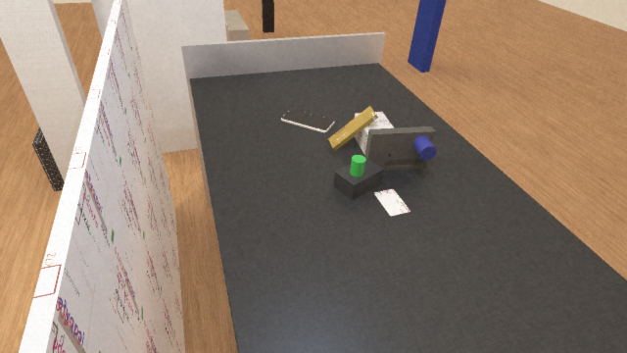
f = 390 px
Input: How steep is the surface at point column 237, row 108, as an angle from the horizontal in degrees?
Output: 0
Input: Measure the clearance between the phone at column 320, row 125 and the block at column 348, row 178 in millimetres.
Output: 208
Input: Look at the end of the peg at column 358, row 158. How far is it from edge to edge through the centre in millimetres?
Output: 33
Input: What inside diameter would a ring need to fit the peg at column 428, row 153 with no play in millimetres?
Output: 42
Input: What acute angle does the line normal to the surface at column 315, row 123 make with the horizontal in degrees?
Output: 89
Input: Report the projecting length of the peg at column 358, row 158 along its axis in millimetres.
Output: 42
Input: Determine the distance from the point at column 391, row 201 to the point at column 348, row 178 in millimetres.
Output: 119
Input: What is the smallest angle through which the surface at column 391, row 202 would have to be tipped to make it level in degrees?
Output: 0
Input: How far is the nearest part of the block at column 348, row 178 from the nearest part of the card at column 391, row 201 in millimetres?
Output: 14
